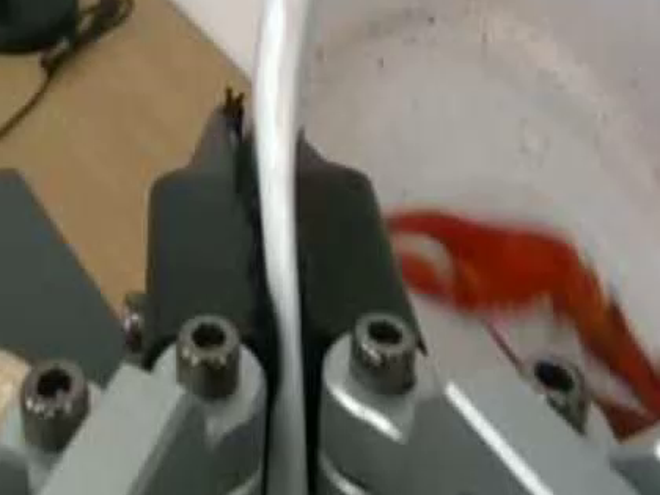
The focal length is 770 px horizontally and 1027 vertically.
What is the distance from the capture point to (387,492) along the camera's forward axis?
0.09 meters

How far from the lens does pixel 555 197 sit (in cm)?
21.1

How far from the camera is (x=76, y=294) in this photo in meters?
0.64

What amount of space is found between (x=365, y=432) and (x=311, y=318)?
0.049ft

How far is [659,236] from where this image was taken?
0.22 metres

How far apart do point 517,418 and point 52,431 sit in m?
0.05

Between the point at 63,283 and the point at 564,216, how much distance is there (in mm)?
521

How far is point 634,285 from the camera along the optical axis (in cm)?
22.0

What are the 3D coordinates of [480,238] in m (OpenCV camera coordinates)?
(0.036, -0.002, 0.199)

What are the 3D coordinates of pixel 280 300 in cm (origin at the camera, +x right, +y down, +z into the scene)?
(-0.7, 0.5, 10.4)

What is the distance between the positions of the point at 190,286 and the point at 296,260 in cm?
1.5

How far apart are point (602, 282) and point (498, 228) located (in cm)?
3.2

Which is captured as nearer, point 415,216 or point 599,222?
point 415,216

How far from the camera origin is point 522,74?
21.1cm

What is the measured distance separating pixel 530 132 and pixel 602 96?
2.4cm

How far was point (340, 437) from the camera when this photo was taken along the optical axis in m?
0.09

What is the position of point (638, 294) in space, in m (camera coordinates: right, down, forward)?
(0.079, 0.008, 0.220)

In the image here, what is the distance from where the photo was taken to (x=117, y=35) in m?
0.85

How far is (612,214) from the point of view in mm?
219
